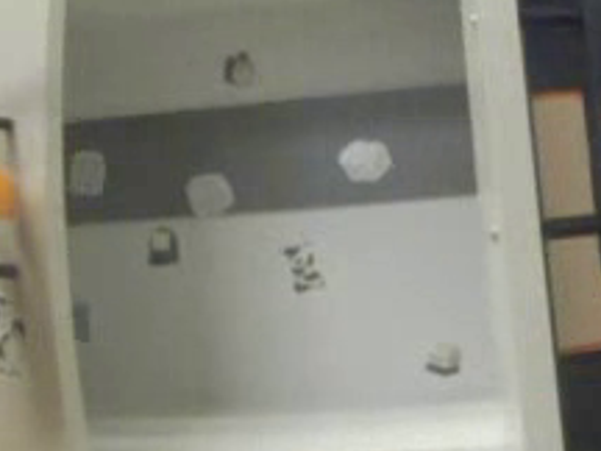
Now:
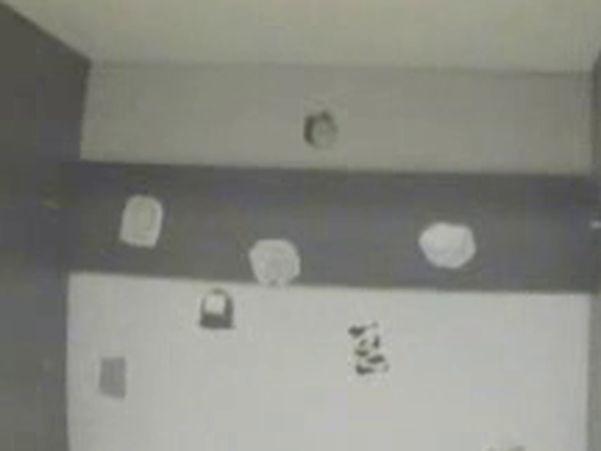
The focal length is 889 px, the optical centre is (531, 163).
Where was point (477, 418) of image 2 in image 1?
[411, 323]
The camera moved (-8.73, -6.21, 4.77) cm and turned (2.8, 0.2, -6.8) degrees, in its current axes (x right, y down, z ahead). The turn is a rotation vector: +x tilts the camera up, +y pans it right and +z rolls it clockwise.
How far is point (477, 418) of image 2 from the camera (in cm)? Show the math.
Same point in image 1: (411, 323)
Lens distortion: too large to triangulate
Estimated depth ≈ 76.1 cm
